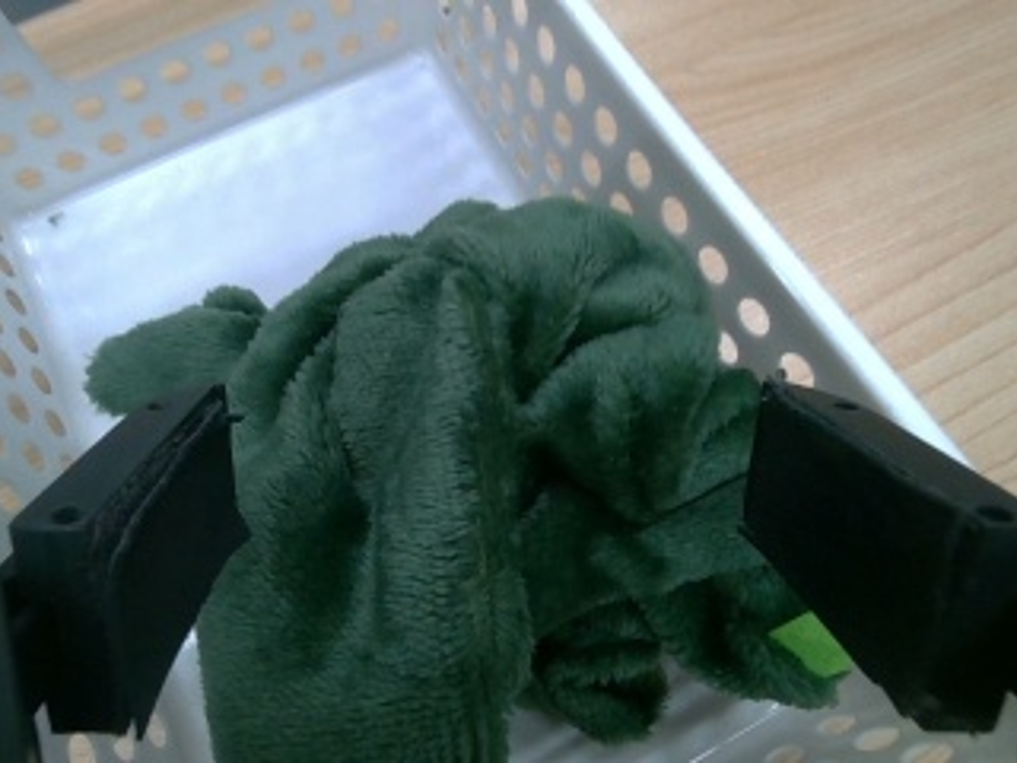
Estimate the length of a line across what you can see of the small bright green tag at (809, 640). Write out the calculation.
True size ≈ 1.5 cm
Opposite edges: (788, 619), (844, 676)
Size in pixels = √((844 − 788)² + (676 − 619)²) = 80 px
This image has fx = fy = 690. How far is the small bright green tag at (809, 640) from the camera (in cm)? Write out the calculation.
Depth = focal length × true size ÷ size in pixels = 690 × 1.5 ÷ 80 = 12.9 cm
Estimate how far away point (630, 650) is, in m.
0.147
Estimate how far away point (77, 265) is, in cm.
22.1
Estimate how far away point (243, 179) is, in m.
0.229
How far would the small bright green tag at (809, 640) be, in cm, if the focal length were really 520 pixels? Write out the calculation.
Depth = focal length × true size ÷ size in pixels = 520 × 1.5 ÷ 80 = 9.8 cm
